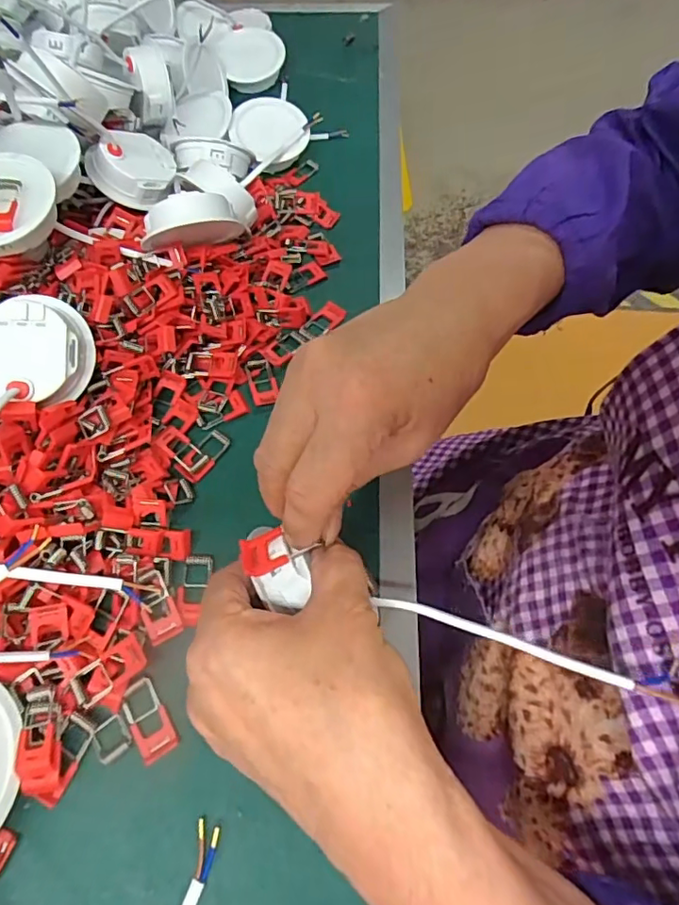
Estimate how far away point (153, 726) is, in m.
0.266
